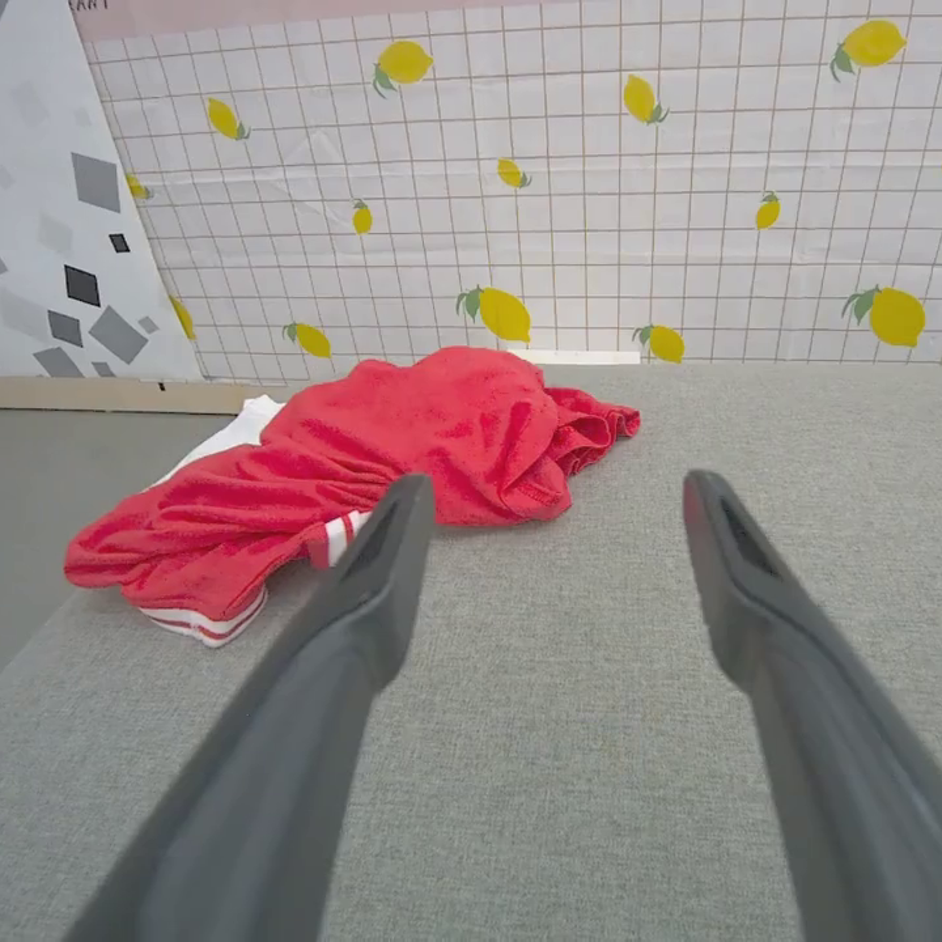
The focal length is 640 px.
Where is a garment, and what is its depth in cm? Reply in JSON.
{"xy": [457, 416], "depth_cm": 33.3}
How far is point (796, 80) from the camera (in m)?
0.77
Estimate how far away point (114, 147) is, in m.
0.92
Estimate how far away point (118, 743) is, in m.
0.25
